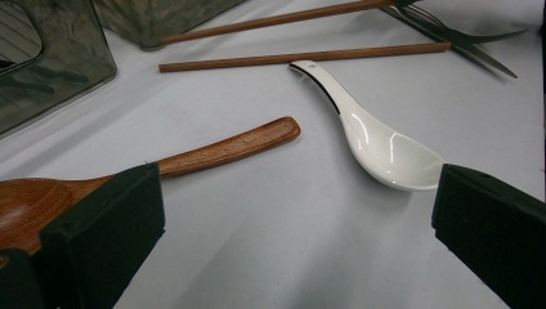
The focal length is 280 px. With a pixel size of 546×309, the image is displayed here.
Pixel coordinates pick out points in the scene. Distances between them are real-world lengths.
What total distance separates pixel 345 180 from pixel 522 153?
12.7 centimetres

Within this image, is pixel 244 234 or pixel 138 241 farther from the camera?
pixel 244 234

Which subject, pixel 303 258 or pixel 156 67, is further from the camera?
pixel 156 67

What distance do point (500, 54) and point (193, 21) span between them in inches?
10.97

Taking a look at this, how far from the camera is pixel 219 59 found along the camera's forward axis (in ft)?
0.669

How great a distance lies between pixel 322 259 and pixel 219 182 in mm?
63

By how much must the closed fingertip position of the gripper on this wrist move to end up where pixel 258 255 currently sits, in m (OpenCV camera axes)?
(-0.017, 0.038, 0.011)

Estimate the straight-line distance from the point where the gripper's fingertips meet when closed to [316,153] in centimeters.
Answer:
5.3

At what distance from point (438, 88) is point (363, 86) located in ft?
0.204

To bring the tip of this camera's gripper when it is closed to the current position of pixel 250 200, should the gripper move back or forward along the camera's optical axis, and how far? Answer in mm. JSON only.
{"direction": "forward", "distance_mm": 27}

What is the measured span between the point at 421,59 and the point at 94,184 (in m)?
0.256

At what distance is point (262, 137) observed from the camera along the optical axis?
0.158 m

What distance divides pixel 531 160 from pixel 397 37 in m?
0.147

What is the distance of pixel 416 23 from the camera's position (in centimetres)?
27.1

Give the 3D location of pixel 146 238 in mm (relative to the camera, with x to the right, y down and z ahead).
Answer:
(-34, 23, 76)

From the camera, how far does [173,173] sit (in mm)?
139

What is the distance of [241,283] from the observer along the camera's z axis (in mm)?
115

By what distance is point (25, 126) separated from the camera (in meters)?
0.154

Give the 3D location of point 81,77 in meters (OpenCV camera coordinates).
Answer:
(-0.115, -0.046, 0.167)

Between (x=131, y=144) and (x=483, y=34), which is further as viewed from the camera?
(x=483, y=34)

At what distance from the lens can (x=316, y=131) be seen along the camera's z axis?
0.173 meters

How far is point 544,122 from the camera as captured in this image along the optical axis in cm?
20.2

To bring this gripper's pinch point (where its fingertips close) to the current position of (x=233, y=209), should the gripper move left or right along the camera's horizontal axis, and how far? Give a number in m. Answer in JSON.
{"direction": "left", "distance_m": 0.029}

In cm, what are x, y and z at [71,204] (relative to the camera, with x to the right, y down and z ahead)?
(-8.5, 2.1, 11.8)

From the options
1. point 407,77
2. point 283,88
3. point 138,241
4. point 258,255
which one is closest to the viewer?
point 138,241

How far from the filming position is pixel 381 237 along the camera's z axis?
134mm

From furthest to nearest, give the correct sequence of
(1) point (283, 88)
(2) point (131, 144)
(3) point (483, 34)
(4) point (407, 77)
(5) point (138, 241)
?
1. (3) point (483, 34)
2. (4) point (407, 77)
3. (1) point (283, 88)
4. (2) point (131, 144)
5. (5) point (138, 241)
